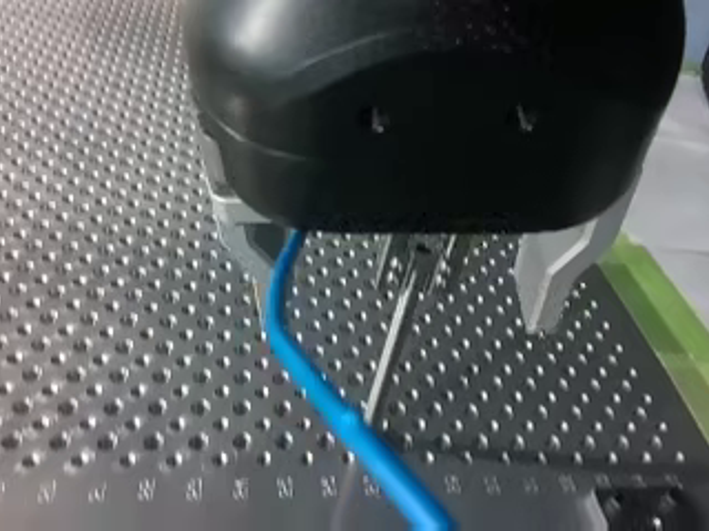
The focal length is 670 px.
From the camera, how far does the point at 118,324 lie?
0.362 metres

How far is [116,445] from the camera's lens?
0.998 feet

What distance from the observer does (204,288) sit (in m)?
0.395

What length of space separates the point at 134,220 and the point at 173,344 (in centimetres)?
11.4

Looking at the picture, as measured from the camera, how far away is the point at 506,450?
0.340 metres

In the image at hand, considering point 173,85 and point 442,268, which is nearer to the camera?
point 442,268

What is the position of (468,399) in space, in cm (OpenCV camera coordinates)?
(6.2, 7.3, 36.2)

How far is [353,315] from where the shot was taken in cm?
39.8

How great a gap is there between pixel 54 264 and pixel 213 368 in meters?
0.120

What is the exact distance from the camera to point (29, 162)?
0.463 meters

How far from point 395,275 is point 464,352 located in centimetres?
14.9

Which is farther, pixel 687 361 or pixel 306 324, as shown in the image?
pixel 687 361

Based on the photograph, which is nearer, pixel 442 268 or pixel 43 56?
pixel 442 268

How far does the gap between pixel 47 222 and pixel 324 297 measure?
0.178 meters

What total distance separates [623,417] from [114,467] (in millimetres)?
267

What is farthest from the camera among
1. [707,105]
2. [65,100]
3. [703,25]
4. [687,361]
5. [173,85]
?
[703,25]

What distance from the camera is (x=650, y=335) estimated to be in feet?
1.420

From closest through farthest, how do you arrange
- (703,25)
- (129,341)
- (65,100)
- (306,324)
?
(129,341), (306,324), (65,100), (703,25)

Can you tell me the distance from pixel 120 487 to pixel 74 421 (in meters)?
0.043

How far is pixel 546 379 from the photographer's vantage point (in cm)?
38.5

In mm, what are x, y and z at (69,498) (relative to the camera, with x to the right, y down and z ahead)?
(-119, 98, 281)

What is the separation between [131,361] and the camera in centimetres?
34.3

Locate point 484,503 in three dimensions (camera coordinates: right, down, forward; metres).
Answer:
(0.061, 0.112, 0.314)
